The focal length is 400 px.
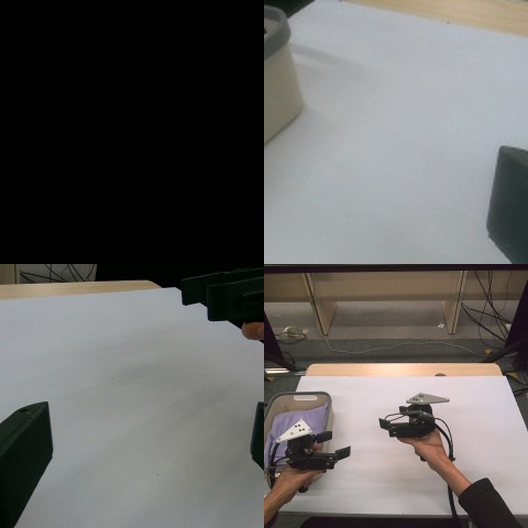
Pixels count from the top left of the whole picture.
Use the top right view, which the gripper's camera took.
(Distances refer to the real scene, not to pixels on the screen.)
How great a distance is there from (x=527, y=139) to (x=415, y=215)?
101mm

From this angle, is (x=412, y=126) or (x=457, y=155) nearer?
(x=457, y=155)

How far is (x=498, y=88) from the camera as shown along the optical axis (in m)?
0.35

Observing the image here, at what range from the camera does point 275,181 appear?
0.30 m

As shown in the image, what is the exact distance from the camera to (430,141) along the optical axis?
1.046ft

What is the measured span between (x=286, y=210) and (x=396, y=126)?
11.3 cm

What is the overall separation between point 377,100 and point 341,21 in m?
0.17

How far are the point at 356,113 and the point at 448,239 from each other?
143mm

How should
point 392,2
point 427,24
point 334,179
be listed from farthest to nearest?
point 392,2
point 427,24
point 334,179

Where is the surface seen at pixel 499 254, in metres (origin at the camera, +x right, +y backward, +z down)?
(0.058, -0.246, 0.071)

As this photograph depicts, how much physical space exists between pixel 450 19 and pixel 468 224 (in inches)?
11.60

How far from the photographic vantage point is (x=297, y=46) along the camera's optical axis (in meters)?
0.45

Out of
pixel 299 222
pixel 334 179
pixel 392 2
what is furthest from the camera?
pixel 392 2

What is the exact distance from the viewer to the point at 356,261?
249mm

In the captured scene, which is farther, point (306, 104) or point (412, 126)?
point (306, 104)

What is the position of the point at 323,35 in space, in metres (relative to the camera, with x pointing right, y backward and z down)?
(-0.086, -0.462, -0.114)

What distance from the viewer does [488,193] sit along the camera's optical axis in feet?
0.91

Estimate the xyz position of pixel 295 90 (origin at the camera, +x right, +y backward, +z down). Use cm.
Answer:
(-8.8, -34.2, -3.7)

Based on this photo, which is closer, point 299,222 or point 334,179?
point 299,222

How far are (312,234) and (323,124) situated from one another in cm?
11.2

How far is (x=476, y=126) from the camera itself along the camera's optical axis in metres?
0.32

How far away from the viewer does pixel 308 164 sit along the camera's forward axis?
0.31m

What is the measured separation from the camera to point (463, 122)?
1.081 ft
